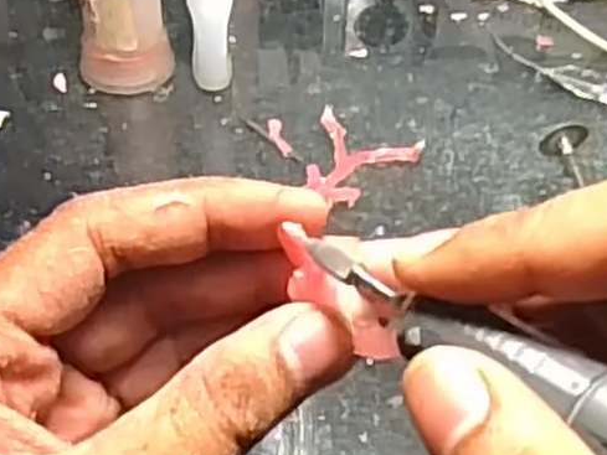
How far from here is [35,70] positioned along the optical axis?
444 mm

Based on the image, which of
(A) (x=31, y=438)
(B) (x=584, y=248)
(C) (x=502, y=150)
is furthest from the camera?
(C) (x=502, y=150)

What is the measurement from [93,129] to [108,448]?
26.0 centimetres

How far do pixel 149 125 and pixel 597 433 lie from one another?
305 mm

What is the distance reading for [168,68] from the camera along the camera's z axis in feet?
1.435

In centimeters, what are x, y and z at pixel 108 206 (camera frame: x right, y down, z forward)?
(-3.9, -0.4, 19.0)

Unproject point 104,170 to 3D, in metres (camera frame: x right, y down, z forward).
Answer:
(-0.084, -0.024, 0.396)

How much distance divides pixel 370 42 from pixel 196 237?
0.969ft

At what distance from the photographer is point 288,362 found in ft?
0.622

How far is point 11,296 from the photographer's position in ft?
0.596

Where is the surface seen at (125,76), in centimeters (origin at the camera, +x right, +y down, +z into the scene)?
(-8.1, -6.9, 42.8)

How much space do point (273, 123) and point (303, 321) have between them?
22.7 cm

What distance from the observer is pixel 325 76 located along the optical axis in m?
0.445

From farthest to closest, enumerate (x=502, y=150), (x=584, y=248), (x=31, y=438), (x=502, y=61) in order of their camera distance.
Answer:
(x=502, y=61), (x=502, y=150), (x=31, y=438), (x=584, y=248)

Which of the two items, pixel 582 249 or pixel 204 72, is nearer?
pixel 582 249

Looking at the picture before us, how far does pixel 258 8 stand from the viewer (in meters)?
0.490

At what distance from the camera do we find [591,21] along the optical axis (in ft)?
1.597

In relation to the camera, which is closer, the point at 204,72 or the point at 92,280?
the point at 92,280

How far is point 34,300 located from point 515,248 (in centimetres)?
9.2

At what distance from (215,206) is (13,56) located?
29.9 centimetres

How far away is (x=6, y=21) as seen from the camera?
48.3cm

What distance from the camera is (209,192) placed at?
19.4 cm
